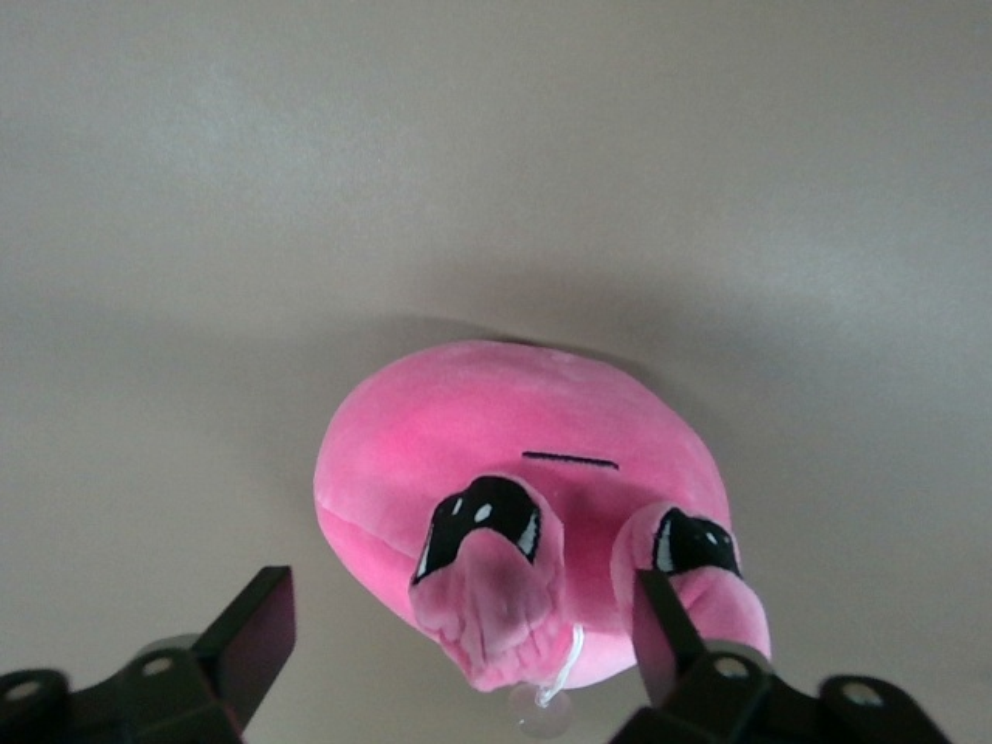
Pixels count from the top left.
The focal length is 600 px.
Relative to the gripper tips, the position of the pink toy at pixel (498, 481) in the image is higher.
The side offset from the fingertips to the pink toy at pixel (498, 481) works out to 0.9 cm to the right.
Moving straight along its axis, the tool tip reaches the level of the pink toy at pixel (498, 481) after 3.1 cm.
